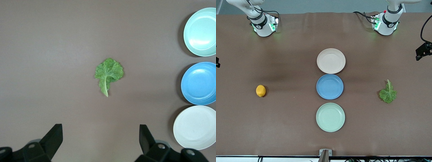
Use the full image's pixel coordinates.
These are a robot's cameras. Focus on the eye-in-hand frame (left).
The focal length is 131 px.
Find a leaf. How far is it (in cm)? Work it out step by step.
Location: (108, 74)
Edge pixels: (98, 86), (116, 62)
Size in pixels = √((116 − 98)² + (86 − 62)²) = 30 px
True size ≈ 14.0 cm
Depth = focal length × true size / size in pixels = 131 × 14.0 / 30 = 61.1 cm
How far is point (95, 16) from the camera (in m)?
0.576
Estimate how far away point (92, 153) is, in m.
0.672
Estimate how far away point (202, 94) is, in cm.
60.8
